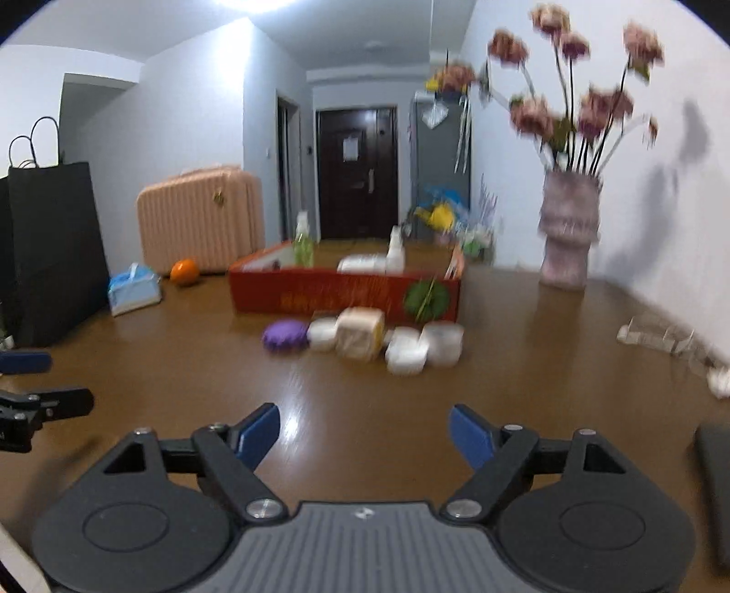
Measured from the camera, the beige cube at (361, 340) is 0.353 meters away.
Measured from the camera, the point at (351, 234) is 4.965 meters away.
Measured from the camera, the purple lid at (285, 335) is 0.381 meters away.
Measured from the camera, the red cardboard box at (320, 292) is 0.443 meters away.
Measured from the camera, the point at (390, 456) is 0.230 meters away.
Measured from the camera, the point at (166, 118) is 2.442 meters away.
